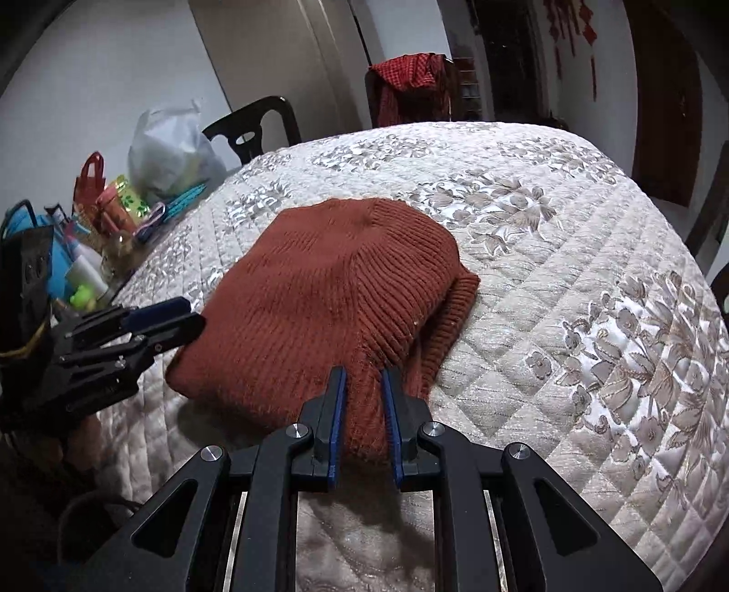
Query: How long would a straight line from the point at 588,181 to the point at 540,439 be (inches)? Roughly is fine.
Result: 13 inches
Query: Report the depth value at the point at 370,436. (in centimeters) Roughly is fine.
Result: 11 centimeters
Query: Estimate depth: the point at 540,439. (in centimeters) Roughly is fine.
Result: 11 centimeters
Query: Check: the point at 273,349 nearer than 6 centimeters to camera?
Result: no
